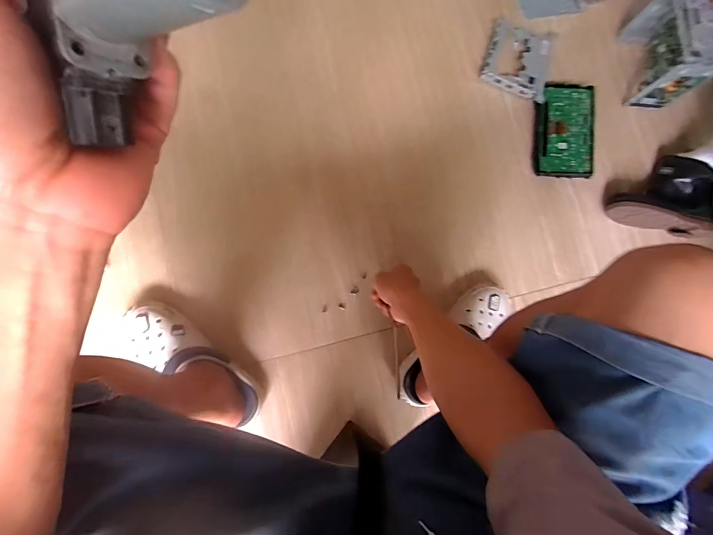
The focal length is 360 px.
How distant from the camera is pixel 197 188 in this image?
674mm

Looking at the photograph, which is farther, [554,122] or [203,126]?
[554,122]

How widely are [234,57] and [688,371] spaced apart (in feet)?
2.710

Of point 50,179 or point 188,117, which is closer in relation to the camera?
point 50,179

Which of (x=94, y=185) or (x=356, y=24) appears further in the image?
(x=356, y=24)

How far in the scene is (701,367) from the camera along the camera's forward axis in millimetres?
265

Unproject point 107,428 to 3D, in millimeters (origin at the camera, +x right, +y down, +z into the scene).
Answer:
(-170, 110, 245)

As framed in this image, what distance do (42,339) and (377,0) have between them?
35.16 inches

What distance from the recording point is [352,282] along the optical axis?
27.81 inches

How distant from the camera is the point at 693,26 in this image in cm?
66.6

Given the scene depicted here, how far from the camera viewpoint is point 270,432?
64.6cm

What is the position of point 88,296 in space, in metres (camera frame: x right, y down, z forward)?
(-0.119, 0.013, 0.160)

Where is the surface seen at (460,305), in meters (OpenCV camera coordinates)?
(0.202, 0.074, 0.697)

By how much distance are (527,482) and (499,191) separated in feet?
2.072

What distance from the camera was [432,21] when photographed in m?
0.786

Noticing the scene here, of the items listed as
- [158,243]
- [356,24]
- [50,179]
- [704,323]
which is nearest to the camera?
[50,179]

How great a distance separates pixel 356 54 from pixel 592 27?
21.28 inches

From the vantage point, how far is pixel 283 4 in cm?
73.6

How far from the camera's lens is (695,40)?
64.4cm

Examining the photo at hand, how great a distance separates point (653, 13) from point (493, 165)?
448 mm

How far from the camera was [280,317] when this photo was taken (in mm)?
685

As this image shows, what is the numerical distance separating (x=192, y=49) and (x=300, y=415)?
28.70 inches

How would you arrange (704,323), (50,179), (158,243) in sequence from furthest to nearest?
(158,243) → (704,323) → (50,179)
